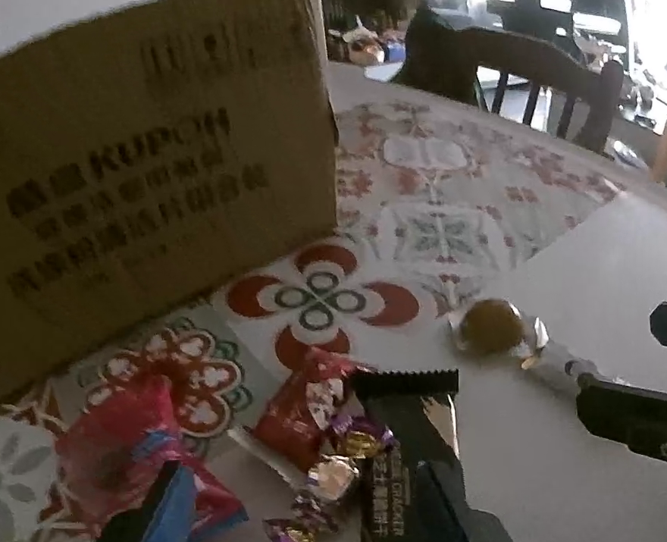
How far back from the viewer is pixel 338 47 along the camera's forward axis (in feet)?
7.602

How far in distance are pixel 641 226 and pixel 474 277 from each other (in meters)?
0.165

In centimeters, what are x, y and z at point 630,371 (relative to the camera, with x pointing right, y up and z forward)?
(14.3, -4.1, 18.6)

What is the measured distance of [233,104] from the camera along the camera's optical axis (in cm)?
19.9

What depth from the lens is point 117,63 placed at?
15.8 cm

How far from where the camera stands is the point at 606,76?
488 mm

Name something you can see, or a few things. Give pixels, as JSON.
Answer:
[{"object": "black cracker pack", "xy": [404, 480]}]

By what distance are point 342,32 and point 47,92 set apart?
2535mm

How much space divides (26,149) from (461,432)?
20.3 cm

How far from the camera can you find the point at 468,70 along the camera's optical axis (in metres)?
0.672

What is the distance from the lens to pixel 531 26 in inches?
122.72

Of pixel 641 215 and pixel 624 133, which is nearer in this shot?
pixel 641 215

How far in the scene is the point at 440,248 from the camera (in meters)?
0.268

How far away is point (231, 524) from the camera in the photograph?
13.1 centimetres

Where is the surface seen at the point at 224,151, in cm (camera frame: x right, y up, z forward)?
(-4.9, 5.6, 20.9)

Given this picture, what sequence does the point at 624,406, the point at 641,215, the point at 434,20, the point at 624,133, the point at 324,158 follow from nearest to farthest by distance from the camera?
the point at 624,406
the point at 324,158
the point at 641,215
the point at 434,20
the point at 624,133

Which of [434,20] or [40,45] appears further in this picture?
[434,20]

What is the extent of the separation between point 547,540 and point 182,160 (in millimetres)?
211
